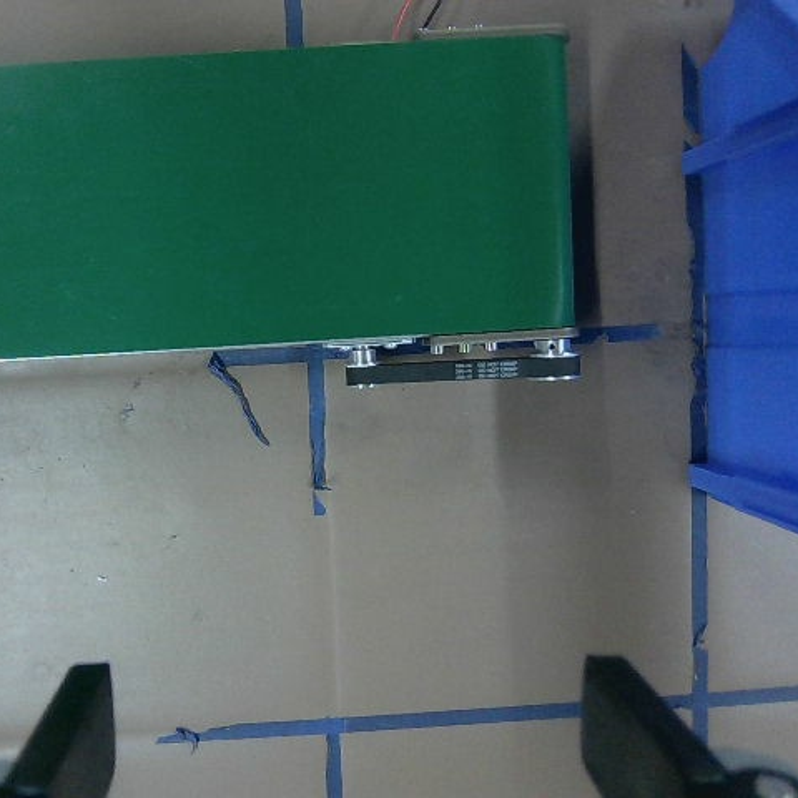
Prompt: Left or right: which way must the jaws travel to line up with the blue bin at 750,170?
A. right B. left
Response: A

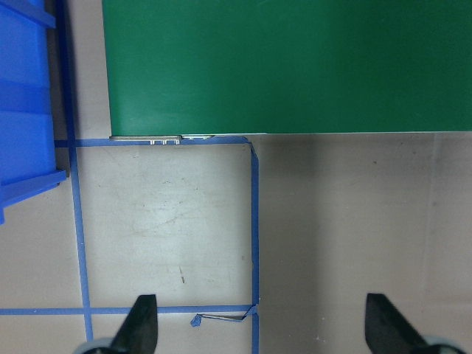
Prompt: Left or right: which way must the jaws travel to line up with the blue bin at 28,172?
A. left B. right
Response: A

